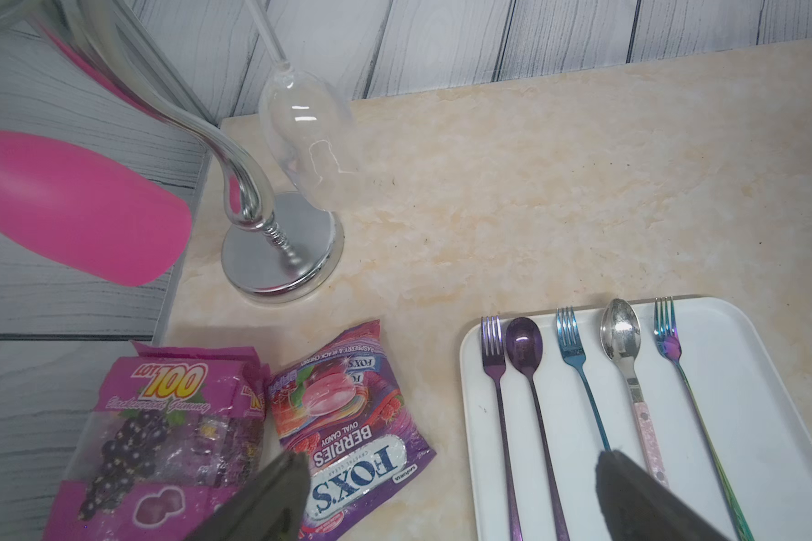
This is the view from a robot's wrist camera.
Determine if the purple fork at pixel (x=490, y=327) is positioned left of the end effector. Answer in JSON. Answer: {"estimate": false}
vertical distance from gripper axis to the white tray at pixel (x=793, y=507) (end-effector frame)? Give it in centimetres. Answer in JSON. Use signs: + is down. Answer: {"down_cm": 18.5}
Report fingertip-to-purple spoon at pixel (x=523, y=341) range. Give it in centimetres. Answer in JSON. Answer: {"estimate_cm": 23.0}
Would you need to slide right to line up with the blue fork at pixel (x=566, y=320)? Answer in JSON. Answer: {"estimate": true}
